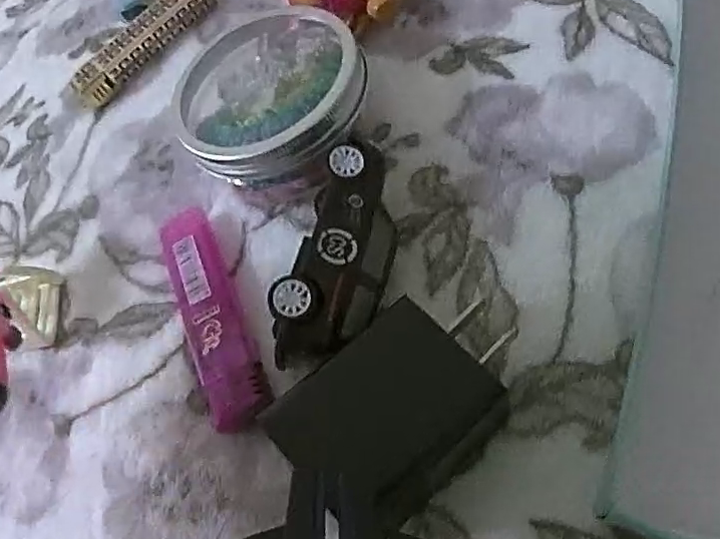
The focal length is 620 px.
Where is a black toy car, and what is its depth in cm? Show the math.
Position in the image: (330, 295)
Edge pixels: (297, 356), (383, 161)
Apparent size = sqrt((383 - 297)**2 + (356 - 161)**2) = 213 px
Physical size ~ 6.1 cm
Depth = focal length * physical size / apparent size = 620 * 6.1 / 213 = 17.8 cm
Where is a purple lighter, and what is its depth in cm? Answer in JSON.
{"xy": [224, 358], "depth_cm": 18.7}
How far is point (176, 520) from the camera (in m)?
0.184
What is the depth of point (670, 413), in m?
0.143
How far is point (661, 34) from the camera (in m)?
0.184
